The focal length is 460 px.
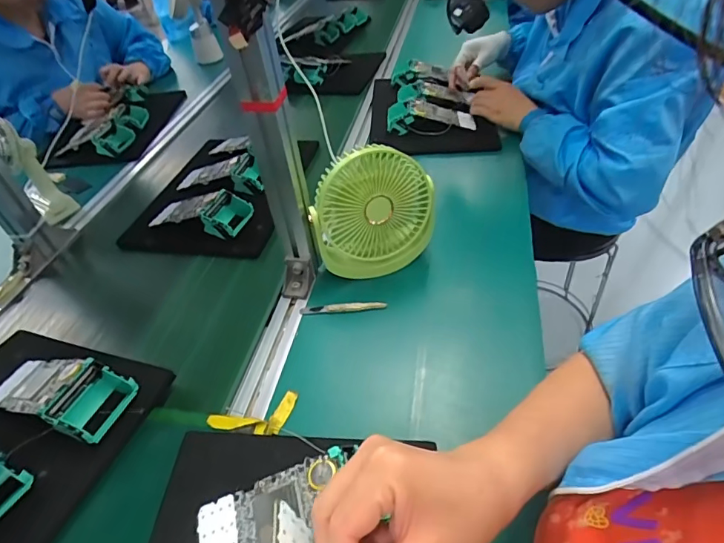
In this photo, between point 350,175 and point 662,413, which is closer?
point 662,413

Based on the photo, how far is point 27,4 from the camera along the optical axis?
1.090 meters

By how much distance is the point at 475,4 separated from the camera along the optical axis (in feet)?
2.585

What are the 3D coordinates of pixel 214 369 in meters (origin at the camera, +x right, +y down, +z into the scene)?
(-0.205, 0.135, 0.632)

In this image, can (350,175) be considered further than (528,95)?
No

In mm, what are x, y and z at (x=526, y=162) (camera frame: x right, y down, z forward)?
(321, -212, 889)

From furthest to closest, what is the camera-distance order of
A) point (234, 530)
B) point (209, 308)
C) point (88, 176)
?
point (88, 176)
point (209, 308)
point (234, 530)

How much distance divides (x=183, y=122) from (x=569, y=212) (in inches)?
38.84

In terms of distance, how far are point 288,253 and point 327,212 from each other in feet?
0.285

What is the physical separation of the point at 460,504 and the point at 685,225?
1150 millimetres

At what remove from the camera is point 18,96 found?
1.107 m

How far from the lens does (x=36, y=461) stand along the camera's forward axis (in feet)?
1.481

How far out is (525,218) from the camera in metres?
1.057

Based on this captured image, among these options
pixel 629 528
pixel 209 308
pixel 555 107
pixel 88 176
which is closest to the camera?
pixel 629 528

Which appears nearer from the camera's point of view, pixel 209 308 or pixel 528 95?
pixel 209 308

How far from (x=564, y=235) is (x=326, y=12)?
3.782ft

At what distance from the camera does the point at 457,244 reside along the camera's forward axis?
3.776ft

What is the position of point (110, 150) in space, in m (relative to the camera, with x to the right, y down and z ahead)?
(-0.530, -0.255, 0.958)

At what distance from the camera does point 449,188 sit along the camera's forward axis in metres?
0.981

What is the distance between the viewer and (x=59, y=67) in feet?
3.744

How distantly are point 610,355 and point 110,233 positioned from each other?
990 mm

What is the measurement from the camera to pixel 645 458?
0.257 metres

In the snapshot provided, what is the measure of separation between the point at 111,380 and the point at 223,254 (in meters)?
0.259
